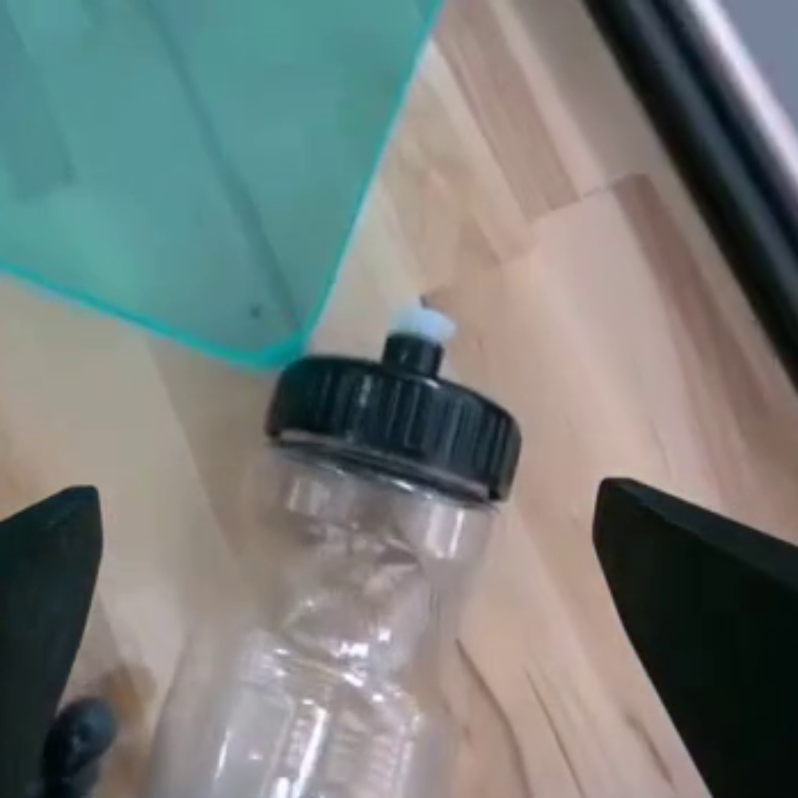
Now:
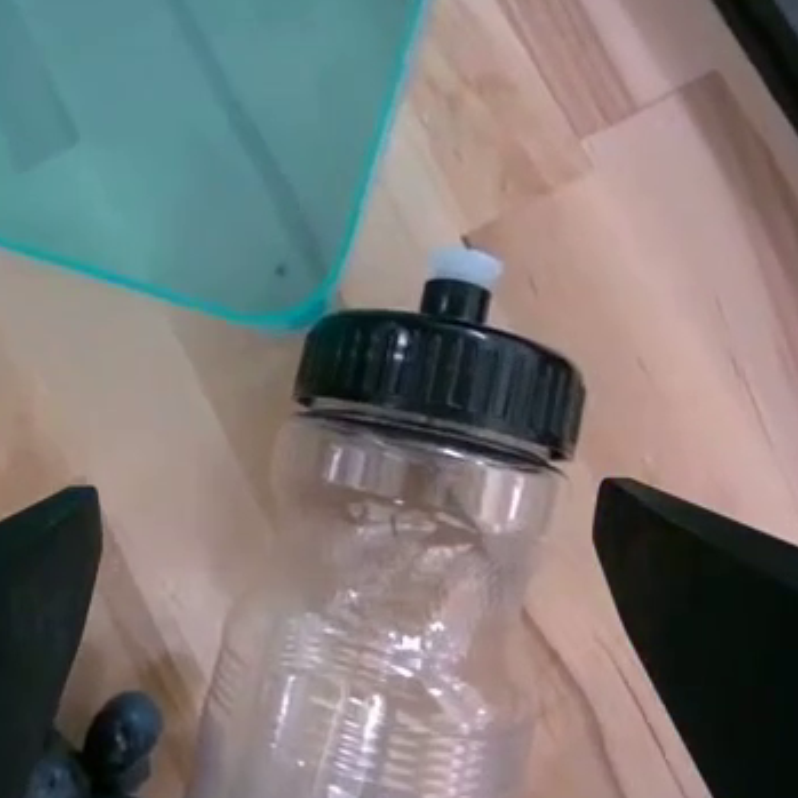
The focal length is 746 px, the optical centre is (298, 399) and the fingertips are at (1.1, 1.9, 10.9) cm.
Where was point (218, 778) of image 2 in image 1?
[173, 775]
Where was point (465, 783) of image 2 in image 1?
[398, 779]
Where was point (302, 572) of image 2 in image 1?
[261, 590]
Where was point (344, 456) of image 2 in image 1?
[306, 485]
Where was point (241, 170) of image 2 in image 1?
[226, 220]
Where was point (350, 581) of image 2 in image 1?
[306, 599]
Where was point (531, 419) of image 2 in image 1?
[474, 461]
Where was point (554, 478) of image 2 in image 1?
[491, 514]
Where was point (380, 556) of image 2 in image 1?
[334, 577]
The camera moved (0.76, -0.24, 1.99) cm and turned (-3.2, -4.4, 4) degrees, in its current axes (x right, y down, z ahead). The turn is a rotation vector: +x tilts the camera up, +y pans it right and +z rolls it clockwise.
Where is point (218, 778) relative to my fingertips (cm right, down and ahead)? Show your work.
In image 1: (173, 775)
Lens distortion: small
Corrected for the turn = (173, 775) rotated by (3.2, 4.4, -4) degrees = (258, 727)
Parallax in y = 727 − 778 = -51 px
Pixels from centre = 727 − 399 = 328 px
Depth = (focal length × move down − pixels from centre × move ahead) / parallax = (746 × (-0.24) − 328 × 1.99) / (-51) = (-179.04 − 652.72) / (-51) = -831.76 / (-51) = 16.3 cm
Right of the camera = (x − centre x) × depth / focal length = (218 − 298) × 16.3 / 746 = -1.7 cm
Down from the camera = (y − centre y) × depth / focal length = (778 − 399) × 16.3 / 746 = 8.3 cm
Offset = (right, down, depth) − fingertips = (-1.7, 8.3, 16.3) − (1.1, 1.9, 10.9) = (-2.8, 6.4, 5.4) cm
Would closing now pinch that exact spot? no
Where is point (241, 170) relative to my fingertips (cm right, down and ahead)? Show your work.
In image 1: (226, 220)
Lens distortion: small
Corrected for the turn = (226, 220) rotated by (3.2, 4.4, -4) degrees = (269, 180)
Parallax in x = 269 − 241 = 28 px
Pixels from centre = 269 − 298 = -29 px
Depth = (focal length × move right − pixels from centre × move ahead) / parallax = (746 × 0.76 − (-29) × 1.99) / 28 = (566.96 − (-57.71)) / 28 = 624.67 / 28 = 22.3 cm
Right of the camera = (x − centre x) × depth / focal length = (241 − 298) × 22.3 / 746 = -1.7 cm
Down from the camera = (y − centre y) × depth / focal length = (170 − 399) × 22.3 / 746 = -6.8 cm
Offset = (right, down, depth) − fingertips = (-1.7, -6.8, 22.3) − (1.1, 1.9, 10.9) = (-2.8, -8.7, 11.4) cm
Would closing now pinch that exact spot? no
